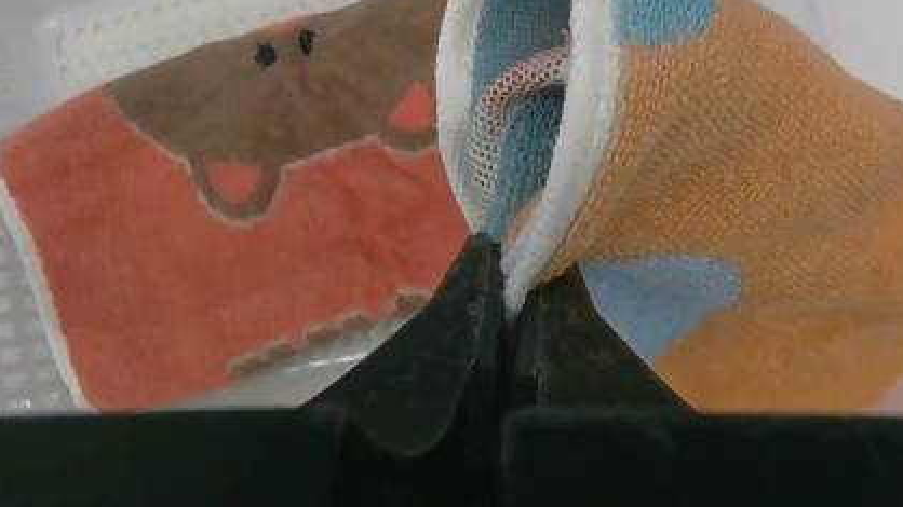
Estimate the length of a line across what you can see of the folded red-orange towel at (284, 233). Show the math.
Real size ≈ 13.2 cm
Opposite edges: (212, 44), (325, 342)
Size in the image = sqrt((325 - 212)^2 + (342 - 44)^2) = 319 px
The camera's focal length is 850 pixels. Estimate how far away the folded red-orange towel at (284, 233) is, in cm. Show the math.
Distance = focal length * real size / size in the image = 850 * 13.2 / 319 = 35.2 cm
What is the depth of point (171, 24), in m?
0.379
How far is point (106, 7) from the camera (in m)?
0.381
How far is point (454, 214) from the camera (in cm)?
33.6
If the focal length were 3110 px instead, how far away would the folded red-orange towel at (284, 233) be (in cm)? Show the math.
Distance = focal length * real size / size in the image = 3110 * 13.2 / 319 = 128.7 cm
